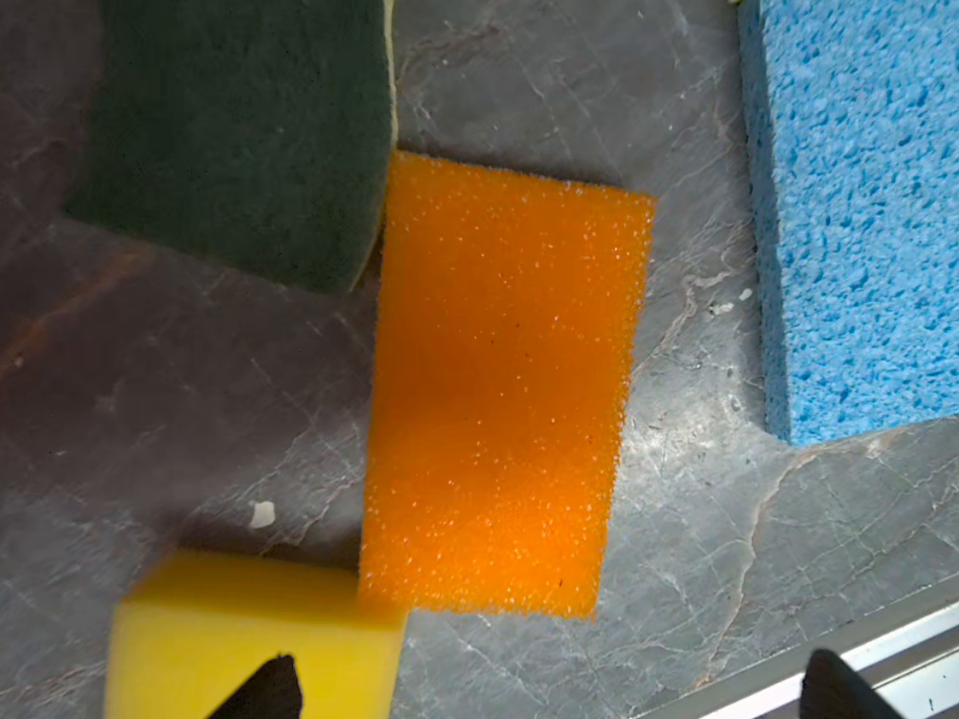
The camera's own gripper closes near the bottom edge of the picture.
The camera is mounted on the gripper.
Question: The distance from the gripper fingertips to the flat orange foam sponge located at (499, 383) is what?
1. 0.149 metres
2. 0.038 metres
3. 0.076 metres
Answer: 3

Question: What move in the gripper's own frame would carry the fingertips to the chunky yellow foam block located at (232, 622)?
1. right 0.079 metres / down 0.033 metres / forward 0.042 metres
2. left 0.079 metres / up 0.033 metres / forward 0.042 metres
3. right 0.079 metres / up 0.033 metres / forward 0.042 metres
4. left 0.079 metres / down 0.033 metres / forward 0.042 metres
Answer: 4

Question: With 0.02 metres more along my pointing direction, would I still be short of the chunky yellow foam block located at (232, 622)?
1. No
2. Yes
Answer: 2

